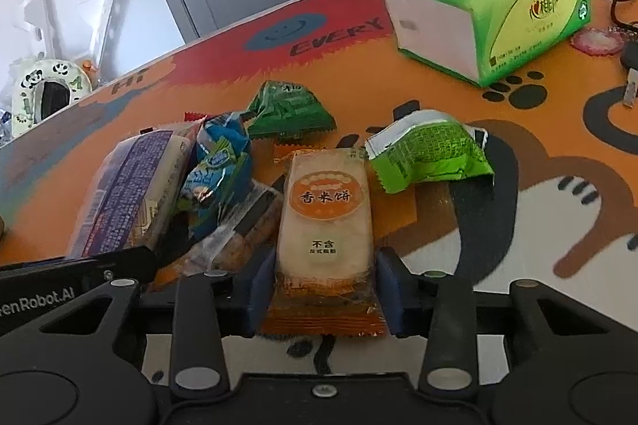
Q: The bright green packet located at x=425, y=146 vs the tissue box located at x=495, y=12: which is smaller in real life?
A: The bright green packet
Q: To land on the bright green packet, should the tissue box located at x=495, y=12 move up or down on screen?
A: Down
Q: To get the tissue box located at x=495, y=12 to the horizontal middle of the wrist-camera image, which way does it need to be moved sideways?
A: Left
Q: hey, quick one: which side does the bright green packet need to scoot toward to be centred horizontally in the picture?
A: Left
